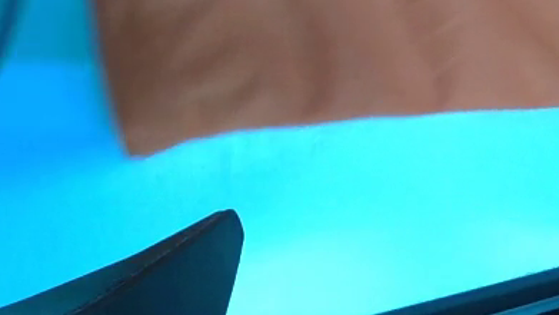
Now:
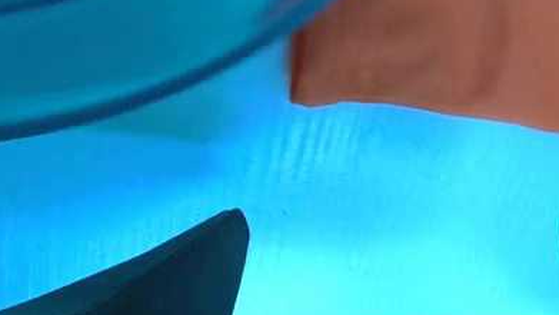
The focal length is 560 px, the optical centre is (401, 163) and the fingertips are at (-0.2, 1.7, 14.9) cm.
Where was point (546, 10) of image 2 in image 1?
[364, 8]
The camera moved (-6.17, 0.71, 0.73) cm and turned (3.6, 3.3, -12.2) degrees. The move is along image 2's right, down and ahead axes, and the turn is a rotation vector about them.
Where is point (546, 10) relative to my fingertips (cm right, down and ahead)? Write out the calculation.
Match in image 1: (364, 8)
Lens distortion: small
With the camera's turn undone = (364, 8) rotated by (-3.6, -3.3, 12.2) degrees = (362, 37)
Shift in x = 362 - 546 = -184 px
Pixels from centre = 362 - 401 = -39 px
Depth = (focal length * move right - pixels from centre * move ahead) / shift = (560 * (-6.17) - (-39) * 0.73) / (-184) = (-3455.2 - (-28.47)) / (-184) = -3426.73 / (-184) = 18.6 cm
Right of the camera = (x - centre x) * depth / focal length = (546 - 401) * 18.6 / 560 = 4.8 cm
Down from the camera = (y - centre y) * depth / focal length = (10 - 163) * 18.6 / 560 = -5.1 cm
From the fingertips = (right, down, depth) - fingertips = (4.8, -5.1, 18.6) - (-0.2, 1.7, 14.9) = (5.0, -6.8, 3.7) cm
Would closing now pinch that exact spot? no
